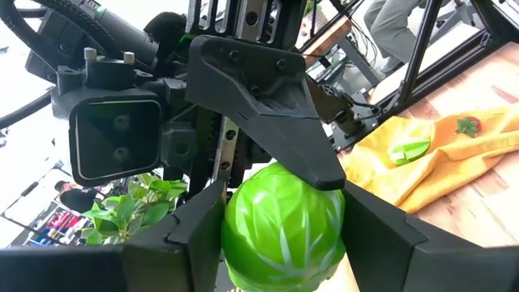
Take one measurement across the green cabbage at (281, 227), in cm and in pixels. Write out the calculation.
Physical size ≈ 4.0 cm
Endpoints: (222, 227), (341, 227)
Size in pixels = 341 - 222 = 119 px
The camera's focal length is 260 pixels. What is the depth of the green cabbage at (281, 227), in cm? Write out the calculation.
Depth = focal length * physical size / size in pixels = 260 * 4.0 / 119 = 8.7 cm
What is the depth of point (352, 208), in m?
0.09
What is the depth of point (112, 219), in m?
0.28
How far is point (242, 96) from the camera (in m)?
0.11
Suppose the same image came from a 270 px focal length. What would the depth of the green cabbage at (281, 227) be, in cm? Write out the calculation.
Depth = focal length * physical size / size in pixels = 270 * 4.0 / 119 = 9.1 cm
